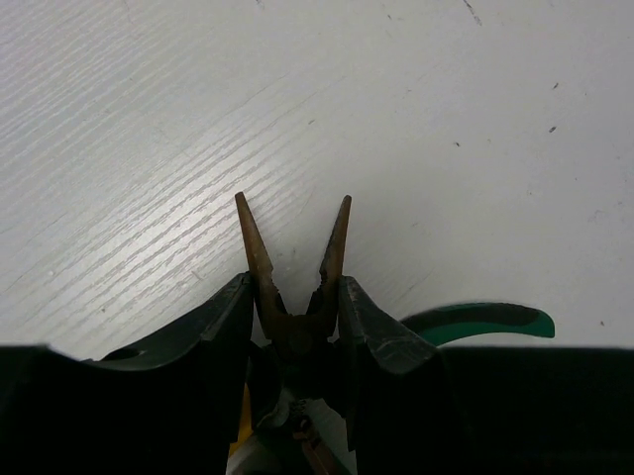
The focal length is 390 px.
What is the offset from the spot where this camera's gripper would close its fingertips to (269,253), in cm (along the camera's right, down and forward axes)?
(-1.1, -1.1, 1.3)

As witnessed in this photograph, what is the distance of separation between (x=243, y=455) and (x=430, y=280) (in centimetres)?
10.8

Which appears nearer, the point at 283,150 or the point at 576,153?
the point at 283,150

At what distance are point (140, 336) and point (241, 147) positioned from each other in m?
0.09

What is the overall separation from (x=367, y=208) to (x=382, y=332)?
0.293 ft

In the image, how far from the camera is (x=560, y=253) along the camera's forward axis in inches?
7.29

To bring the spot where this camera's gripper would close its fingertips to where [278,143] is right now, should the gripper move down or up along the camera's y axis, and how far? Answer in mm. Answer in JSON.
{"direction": "up", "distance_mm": 58}

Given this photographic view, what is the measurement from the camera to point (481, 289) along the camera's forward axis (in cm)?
17.8

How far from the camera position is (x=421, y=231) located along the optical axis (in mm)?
174

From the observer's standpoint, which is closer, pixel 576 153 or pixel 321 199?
pixel 321 199

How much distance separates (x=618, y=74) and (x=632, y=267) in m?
0.10

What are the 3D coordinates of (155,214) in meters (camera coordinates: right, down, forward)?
(-0.062, -0.011, 0.156)

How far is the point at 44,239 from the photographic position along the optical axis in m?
0.15

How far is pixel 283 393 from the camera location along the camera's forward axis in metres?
0.14

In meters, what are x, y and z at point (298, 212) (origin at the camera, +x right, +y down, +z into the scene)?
(-0.005, -0.012, 0.165)

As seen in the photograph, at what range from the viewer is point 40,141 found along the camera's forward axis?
0.490ft

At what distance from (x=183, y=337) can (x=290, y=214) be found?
0.287ft

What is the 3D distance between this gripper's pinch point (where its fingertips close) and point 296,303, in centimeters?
1.7

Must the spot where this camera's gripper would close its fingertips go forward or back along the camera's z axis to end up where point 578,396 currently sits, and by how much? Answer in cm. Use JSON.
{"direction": "back", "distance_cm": 11.8}

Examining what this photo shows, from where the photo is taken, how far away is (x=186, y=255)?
0.16 meters

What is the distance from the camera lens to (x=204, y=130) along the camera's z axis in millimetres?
160

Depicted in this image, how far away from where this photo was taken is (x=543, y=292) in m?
0.18

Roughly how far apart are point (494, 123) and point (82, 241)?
0.19m

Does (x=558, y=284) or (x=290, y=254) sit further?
(x=558, y=284)

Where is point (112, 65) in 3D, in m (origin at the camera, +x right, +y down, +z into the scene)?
(-0.079, -0.070, 0.155)
